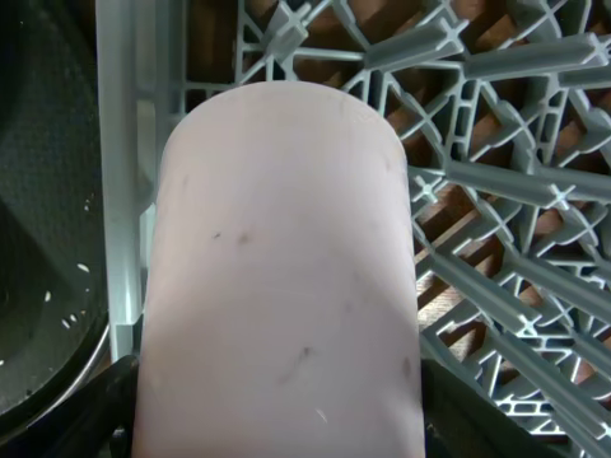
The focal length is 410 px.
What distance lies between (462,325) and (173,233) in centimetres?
22.3

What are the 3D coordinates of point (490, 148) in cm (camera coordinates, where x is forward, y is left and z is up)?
(24.1, -10.3, 4.5)

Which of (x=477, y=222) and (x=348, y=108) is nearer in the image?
(x=348, y=108)

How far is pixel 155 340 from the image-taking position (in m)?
0.078

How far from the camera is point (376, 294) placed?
80 millimetres

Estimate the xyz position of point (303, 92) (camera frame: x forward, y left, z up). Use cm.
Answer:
(9.6, 0.1, 3.2)

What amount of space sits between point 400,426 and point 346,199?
4.4 centimetres

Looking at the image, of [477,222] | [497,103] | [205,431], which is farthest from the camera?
[477,222]

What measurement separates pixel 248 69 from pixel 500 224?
0.158 metres

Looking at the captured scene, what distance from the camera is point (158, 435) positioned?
7.0 cm

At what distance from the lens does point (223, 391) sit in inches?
2.67

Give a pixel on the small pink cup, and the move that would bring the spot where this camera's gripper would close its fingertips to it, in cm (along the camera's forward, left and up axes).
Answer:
(279,255), offset (-1.8, -0.4, 3.0)

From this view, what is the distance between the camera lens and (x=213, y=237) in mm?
80

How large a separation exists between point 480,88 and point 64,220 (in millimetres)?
238

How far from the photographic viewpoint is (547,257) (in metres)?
0.257

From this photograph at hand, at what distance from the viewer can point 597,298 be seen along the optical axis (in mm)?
202

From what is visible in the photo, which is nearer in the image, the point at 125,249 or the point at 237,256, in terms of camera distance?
the point at 237,256

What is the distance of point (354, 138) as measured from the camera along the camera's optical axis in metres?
0.094
